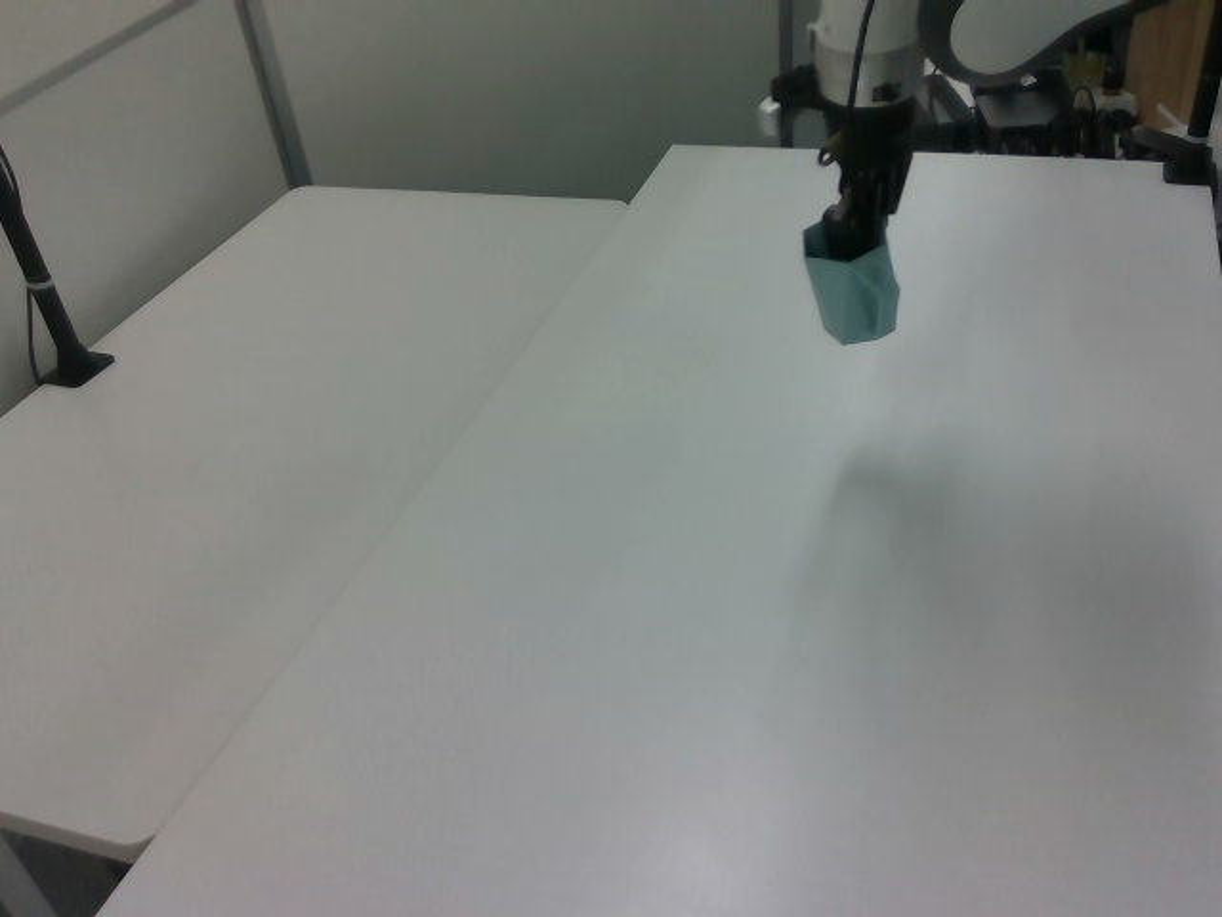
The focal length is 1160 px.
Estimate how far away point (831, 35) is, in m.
0.94
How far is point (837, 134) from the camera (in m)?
1.00
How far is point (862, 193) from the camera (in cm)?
103.1
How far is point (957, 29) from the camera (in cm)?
81.8
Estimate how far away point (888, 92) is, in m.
0.95
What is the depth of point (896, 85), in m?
0.95
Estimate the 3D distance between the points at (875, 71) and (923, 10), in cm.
10.0
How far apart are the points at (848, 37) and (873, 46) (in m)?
0.02
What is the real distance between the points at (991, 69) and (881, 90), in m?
0.13
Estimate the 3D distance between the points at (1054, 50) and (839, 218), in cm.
24.1
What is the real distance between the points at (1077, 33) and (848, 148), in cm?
22.3
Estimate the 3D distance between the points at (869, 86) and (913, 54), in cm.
4.2
